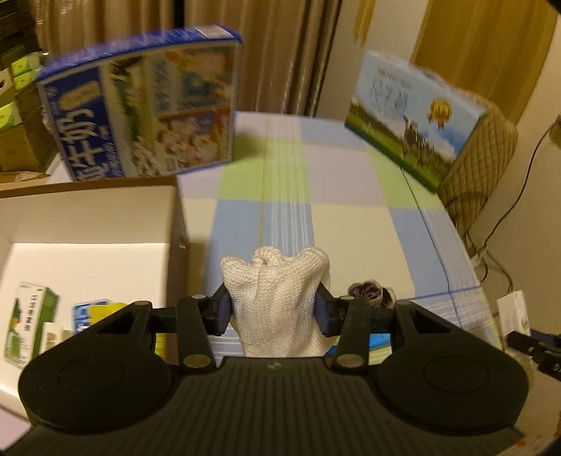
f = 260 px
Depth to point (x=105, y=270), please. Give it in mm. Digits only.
288
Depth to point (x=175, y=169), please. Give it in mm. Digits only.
406
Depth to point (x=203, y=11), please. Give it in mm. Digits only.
970
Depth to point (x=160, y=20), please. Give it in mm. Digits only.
943
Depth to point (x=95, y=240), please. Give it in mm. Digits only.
302
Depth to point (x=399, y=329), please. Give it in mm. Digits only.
75
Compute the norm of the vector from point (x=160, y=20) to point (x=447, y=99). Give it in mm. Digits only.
1341
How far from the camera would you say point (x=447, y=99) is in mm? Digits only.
364
